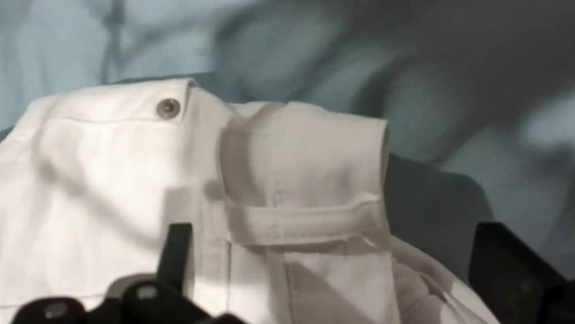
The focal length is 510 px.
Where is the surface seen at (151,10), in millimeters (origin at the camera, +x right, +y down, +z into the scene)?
(-69, -77, 262)

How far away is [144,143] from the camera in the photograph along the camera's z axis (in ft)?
0.650

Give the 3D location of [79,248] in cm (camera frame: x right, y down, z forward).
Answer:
(-7.9, 3.3, 18.9)

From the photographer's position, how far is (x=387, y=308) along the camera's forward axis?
0.168 meters

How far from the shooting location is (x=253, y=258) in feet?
0.556

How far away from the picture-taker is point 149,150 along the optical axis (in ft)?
0.645

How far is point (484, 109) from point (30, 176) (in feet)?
0.619

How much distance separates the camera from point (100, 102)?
21.0 centimetres

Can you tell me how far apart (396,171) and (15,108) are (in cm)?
21.6

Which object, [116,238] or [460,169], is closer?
[116,238]

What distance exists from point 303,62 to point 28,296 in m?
0.154

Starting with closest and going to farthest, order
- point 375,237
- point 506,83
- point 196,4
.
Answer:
point 375,237, point 506,83, point 196,4

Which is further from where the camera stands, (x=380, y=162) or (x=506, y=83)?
(x=506, y=83)

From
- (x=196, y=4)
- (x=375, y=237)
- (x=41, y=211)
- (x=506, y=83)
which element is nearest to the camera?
(x=375, y=237)

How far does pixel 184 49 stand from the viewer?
0.259 m

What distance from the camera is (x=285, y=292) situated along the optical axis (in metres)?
0.167

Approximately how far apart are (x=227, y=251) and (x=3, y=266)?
0.301 feet

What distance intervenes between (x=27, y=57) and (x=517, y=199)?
0.855 ft

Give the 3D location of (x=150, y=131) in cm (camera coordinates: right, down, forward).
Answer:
(-5.4, -1.2, 19.9)

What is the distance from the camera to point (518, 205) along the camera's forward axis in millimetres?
222

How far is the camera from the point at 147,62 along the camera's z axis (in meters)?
0.265

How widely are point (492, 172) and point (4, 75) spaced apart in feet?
0.861
